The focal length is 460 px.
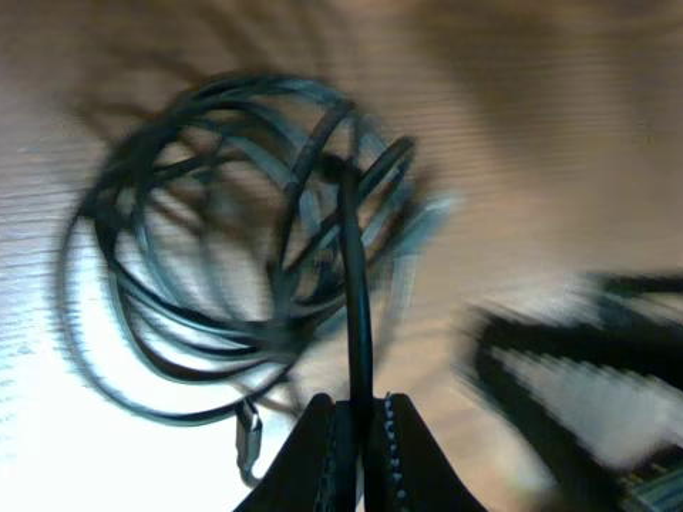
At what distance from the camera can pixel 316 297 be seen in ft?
0.773

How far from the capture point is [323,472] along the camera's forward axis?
0.068m

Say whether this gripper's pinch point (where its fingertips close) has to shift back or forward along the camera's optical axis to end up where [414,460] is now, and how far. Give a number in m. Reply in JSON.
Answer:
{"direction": "back", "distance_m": 0.029}

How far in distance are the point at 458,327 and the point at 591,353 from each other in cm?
19.1

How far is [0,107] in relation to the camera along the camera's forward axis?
0.163m

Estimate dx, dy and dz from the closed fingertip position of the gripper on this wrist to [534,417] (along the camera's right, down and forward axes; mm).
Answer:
(46, 8, 21)

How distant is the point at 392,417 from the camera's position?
0.266 ft

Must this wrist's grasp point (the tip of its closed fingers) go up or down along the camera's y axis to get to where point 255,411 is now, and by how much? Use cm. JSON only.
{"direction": "down", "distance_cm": 4.6}

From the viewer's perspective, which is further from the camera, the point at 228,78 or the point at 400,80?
the point at 400,80

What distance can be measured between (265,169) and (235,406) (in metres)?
0.118

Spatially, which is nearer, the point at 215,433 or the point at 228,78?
the point at 228,78

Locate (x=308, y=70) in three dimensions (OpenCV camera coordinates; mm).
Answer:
(-15, -83, 207)

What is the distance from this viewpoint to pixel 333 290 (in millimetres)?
238

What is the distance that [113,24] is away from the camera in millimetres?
171

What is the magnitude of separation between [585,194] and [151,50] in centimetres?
28.2

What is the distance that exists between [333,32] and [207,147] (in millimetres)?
77

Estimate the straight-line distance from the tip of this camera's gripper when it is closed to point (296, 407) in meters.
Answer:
0.165

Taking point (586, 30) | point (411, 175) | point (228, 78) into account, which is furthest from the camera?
point (586, 30)

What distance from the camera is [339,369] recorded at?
0.257m

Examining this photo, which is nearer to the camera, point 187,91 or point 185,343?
point 187,91

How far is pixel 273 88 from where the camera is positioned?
0.202 meters

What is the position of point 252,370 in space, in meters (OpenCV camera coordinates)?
(-0.044, 0.057, 0.232)

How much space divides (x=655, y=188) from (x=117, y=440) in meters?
0.400

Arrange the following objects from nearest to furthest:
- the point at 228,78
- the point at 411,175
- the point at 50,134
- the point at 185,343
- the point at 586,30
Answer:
the point at 50,134, the point at 228,78, the point at 185,343, the point at 411,175, the point at 586,30

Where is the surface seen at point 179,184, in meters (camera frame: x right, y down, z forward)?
(-0.067, -0.030, 0.195)

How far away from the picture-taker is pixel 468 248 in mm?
278

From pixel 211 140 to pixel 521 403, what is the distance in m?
0.155
